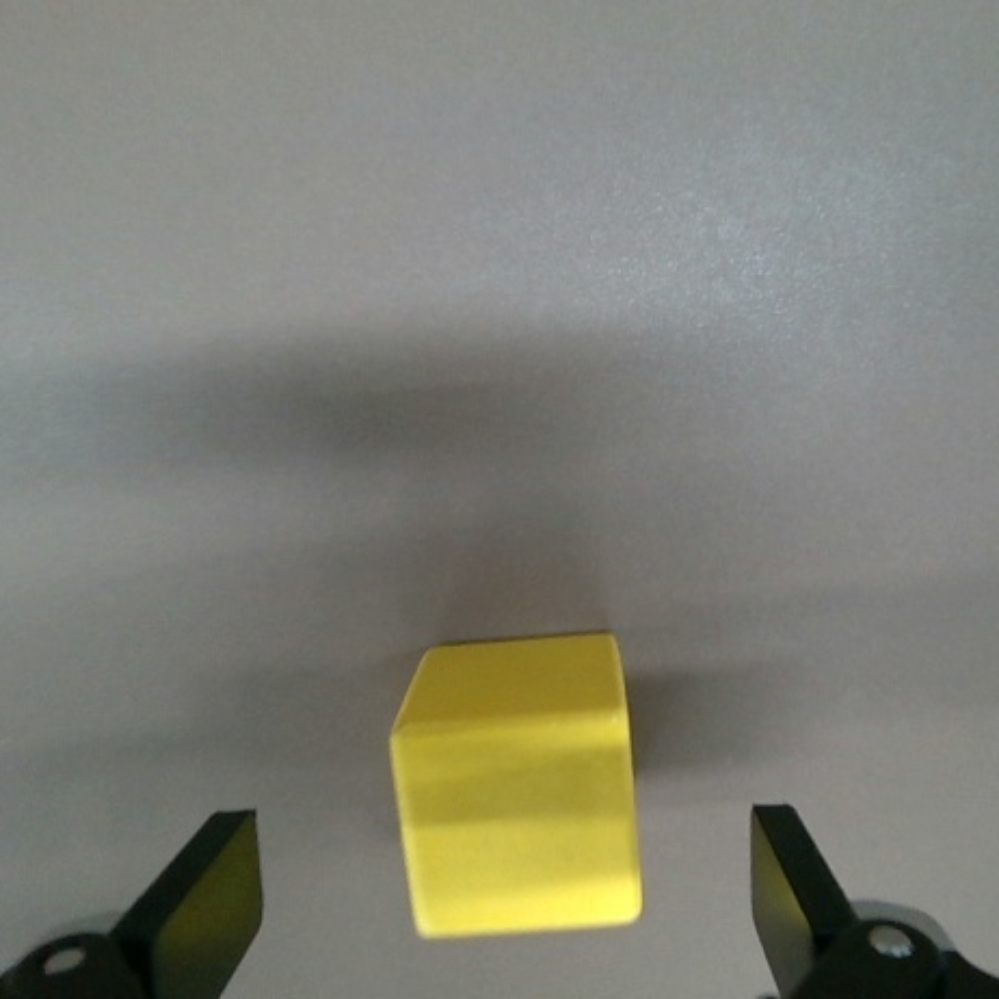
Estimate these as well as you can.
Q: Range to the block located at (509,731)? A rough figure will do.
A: 17 cm or so.
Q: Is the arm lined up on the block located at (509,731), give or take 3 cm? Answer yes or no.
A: yes
